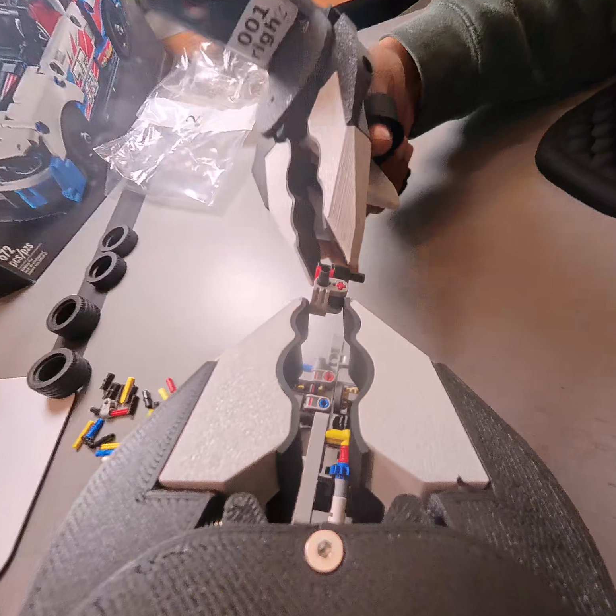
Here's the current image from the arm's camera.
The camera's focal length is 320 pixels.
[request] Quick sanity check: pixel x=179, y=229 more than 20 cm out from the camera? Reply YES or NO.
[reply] YES
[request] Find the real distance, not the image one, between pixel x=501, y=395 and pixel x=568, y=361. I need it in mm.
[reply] Just about 46 mm.
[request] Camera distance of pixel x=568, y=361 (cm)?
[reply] Close to 18.5 cm.
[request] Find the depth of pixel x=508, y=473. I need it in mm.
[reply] It's roughly 61 mm from the lens.
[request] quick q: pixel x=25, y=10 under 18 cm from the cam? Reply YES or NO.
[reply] NO
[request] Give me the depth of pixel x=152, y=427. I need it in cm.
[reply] About 7.5 cm.
